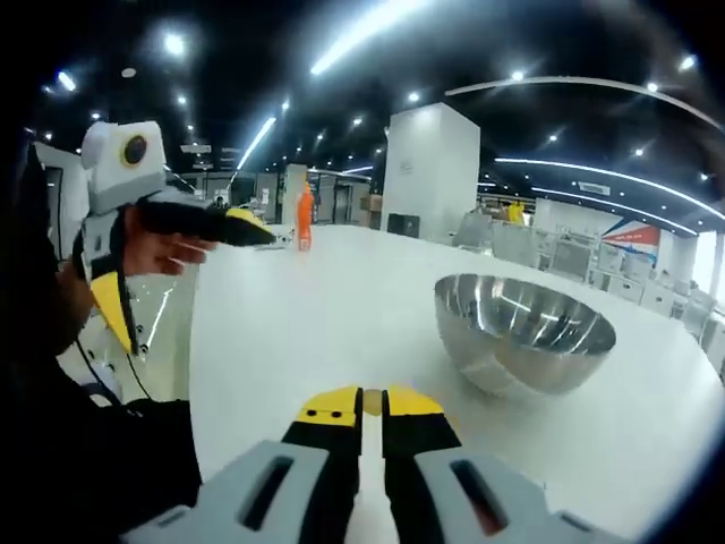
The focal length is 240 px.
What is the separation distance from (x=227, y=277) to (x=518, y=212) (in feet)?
8.81

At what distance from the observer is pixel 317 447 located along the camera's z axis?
0.203ft

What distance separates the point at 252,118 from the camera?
3.67 meters

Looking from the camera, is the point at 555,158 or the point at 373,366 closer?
the point at 373,366

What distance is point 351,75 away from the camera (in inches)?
97.39

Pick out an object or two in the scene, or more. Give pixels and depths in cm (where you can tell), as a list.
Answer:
- orange bottle [304, 218]: 75.9 cm
- white pillar [428, 170]: 295.2 cm
- white table [317, 330]: 31.3 cm
- stainless steel bowl [527, 331]: 24.7 cm
- small yellowish QQ candy [370, 399]

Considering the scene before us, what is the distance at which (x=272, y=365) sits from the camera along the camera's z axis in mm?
226

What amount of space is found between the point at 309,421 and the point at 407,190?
344.5 centimetres

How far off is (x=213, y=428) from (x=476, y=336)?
214mm

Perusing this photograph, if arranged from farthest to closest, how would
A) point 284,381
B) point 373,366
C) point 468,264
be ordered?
point 468,264 → point 373,366 → point 284,381

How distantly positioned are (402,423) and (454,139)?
3.70m

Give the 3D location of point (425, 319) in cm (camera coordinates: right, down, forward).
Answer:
(8.6, 7.4, 38.1)

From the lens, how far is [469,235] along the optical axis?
240.1 cm

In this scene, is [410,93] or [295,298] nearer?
[295,298]

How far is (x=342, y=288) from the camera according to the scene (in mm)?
481

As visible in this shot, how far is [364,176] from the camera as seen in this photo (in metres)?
5.73

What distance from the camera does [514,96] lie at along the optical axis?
2198 millimetres

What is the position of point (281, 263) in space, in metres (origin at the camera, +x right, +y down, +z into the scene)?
(-0.249, -0.029, 0.617)
